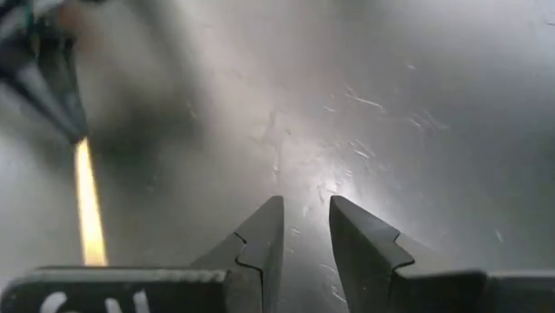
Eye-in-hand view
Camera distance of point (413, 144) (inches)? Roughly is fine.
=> I'd say 9 inches.
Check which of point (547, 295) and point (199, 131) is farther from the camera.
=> It would be point (199, 131).
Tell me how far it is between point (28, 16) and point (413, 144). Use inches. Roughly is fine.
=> Looks like 11 inches.
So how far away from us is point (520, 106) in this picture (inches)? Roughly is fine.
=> Around 9 inches.
